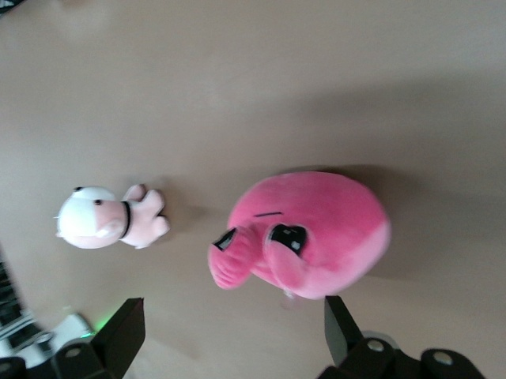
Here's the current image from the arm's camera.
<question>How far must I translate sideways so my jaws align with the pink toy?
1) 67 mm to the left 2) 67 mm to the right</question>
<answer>2) 67 mm to the right</answer>
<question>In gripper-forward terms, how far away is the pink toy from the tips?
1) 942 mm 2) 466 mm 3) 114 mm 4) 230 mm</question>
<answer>3) 114 mm</answer>
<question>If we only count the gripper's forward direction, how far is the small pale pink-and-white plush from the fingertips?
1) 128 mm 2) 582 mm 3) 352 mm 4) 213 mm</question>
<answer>3) 352 mm</answer>
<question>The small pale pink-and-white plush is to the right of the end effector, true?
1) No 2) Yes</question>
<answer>1) No</answer>
